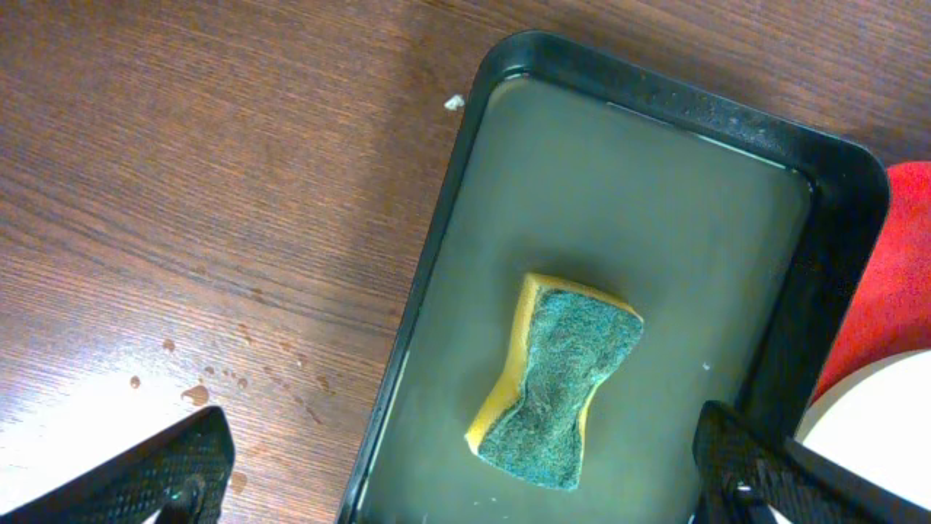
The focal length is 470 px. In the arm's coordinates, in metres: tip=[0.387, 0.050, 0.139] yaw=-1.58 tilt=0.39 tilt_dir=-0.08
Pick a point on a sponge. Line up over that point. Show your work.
Sponge: at (576, 329)
Going straight down, the gripper lands at: (456, 309)
Gap right in the image ≈ 0.055 m
Gap up in the image ≈ -0.004 m
Image right, in the arm's axes = (cos(yaw), sin(yaw)) = (cos(-1.58), sin(-1.58)) = (-0.009, -1.000)
Image up, in the arm's axes = (-sin(yaw), cos(yaw)) = (1.000, -0.009)
Move = gap right * image right + gap up * image up = 0.055 * (-0.009, -1.000) + (-0.004) * (1.000, -0.009) = (-0.004, -0.055) m
Goal = tip + move = (0.387, 0.050) + (-0.004, -0.055) = (0.383, -0.005) m
Length of the move = sqrt((-0.004)^2 + (-0.055)^2) = 0.055 m
Lined up before moving (within 0.02 m)? 0.055 >= 0.02, so no
